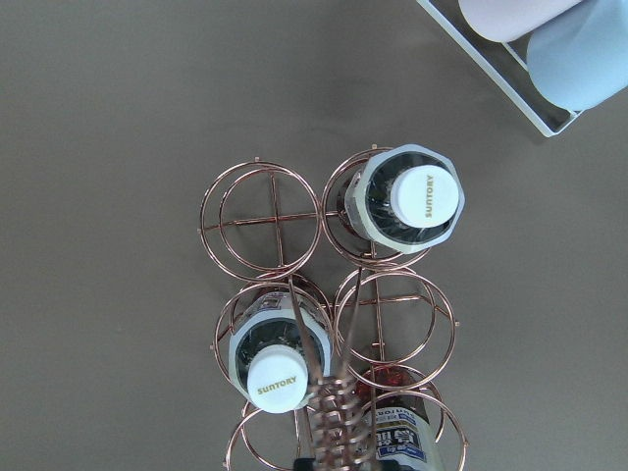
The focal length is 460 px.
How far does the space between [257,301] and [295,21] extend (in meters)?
0.268

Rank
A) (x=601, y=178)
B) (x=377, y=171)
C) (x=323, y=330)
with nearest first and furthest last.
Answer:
(x=377, y=171) < (x=323, y=330) < (x=601, y=178)

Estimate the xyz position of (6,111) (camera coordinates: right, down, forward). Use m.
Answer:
(-0.298, -0.123, 0.440)

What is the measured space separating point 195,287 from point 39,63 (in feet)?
0.859

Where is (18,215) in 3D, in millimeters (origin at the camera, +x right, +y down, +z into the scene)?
(-290, -22, 446)

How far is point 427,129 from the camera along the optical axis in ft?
1.415

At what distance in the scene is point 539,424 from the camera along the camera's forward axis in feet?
1.458

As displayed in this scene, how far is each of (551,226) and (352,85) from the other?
23.1cm

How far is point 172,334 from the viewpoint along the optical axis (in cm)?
44.9

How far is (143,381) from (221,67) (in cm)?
31.5

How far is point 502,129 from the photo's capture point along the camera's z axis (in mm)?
429

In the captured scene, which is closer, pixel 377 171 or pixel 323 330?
pixel 377 171

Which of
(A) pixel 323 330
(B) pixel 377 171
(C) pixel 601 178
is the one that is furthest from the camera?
(C) pixel 601 178

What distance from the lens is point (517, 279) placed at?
1.434ft

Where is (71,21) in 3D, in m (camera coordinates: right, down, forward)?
(-0.232, -0.207, 0.434)

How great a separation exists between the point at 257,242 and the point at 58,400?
0.842 ft

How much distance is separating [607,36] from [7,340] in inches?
21.89

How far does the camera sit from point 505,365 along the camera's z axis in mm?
442

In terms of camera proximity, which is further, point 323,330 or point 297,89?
point 297,89

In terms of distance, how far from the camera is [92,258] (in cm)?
44.7

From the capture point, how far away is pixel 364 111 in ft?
1.418

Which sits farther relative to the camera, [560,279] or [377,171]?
[560,279]

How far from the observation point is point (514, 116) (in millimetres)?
429
